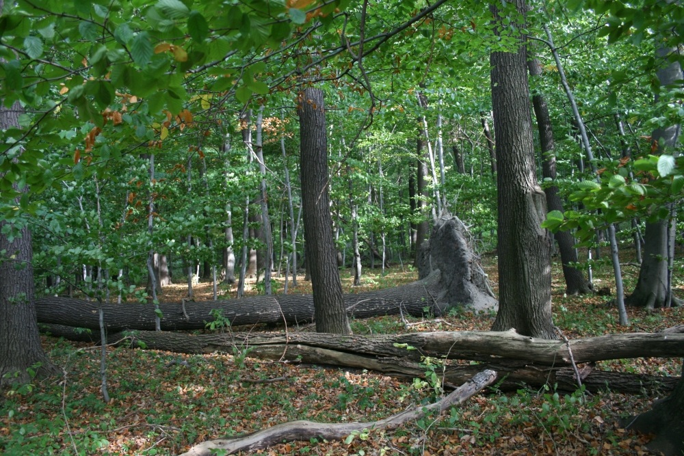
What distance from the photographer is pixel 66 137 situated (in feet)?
7.98

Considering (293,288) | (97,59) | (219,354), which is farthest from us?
(293,288)

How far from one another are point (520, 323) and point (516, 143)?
97.3 inches

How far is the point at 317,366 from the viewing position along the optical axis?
281 inches

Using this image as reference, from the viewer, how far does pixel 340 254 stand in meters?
29.3

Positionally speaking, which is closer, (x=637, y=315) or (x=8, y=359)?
(x=8, y=359)

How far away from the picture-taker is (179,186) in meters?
11.7

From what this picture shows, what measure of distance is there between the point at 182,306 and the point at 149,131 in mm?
8581

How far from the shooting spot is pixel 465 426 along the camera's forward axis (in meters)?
4.52

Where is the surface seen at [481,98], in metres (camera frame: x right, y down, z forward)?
(3.42, -3.18, 11.03)

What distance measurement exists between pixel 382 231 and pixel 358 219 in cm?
521

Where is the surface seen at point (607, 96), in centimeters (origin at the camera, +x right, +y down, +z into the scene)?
(173, -86, 294)

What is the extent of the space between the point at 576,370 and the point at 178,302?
9.39m

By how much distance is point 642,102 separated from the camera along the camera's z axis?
10070 mm

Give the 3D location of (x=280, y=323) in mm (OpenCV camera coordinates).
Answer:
(-1469, 2282, 10766)

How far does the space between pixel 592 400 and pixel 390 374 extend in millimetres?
2614

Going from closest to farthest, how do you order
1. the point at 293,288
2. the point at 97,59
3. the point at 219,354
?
the point at 97,59 < the point at 219,354 < the point at 293,288

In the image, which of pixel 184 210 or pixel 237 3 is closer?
pixel 237 3

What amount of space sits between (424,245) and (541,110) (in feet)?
22.1

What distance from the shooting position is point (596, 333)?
750 centimetres

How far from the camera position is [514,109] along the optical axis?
6195 mm

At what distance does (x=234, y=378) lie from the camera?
22.2 ft

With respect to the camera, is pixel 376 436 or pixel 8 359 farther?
pixel 8 359
